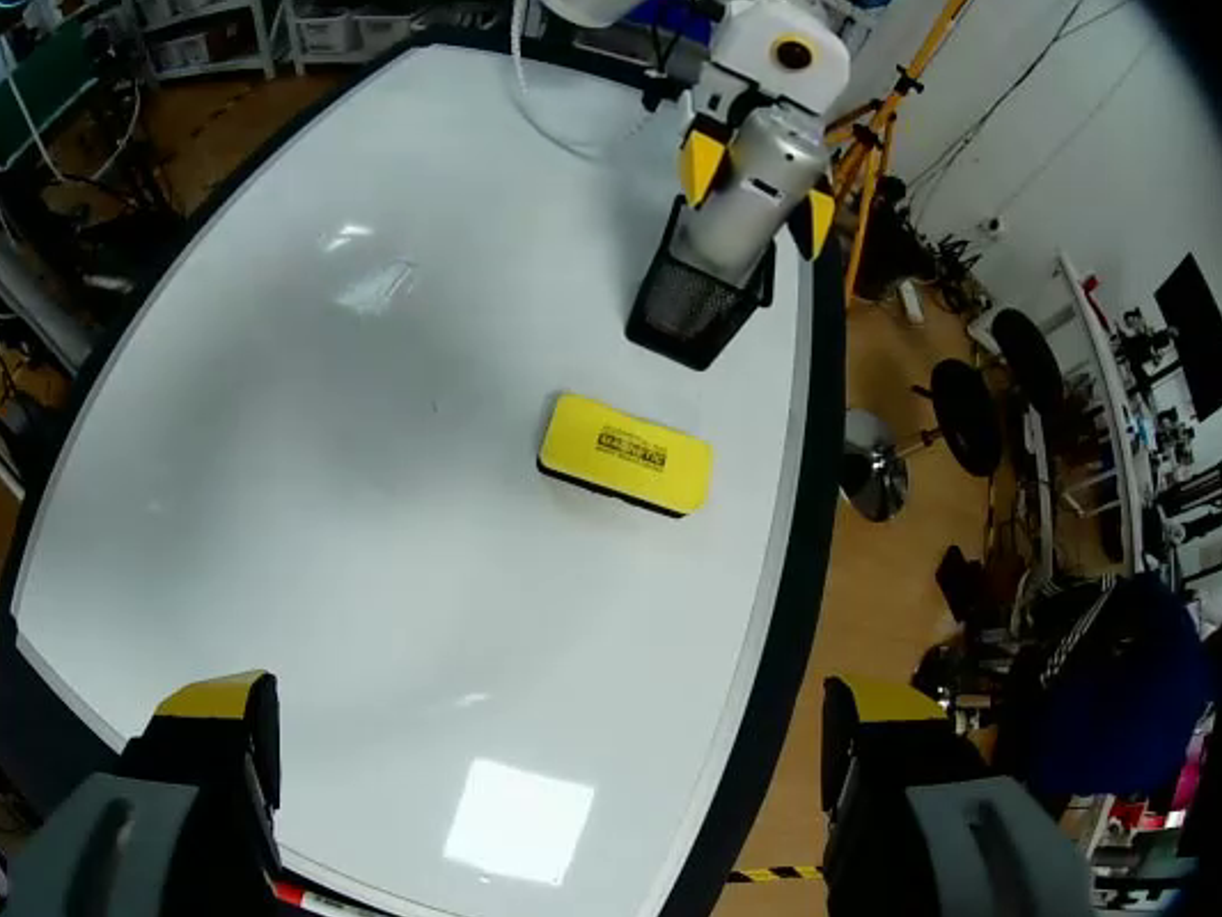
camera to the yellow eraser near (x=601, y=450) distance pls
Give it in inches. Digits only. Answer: 11.8
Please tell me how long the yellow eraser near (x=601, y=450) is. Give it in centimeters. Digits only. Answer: 10.8
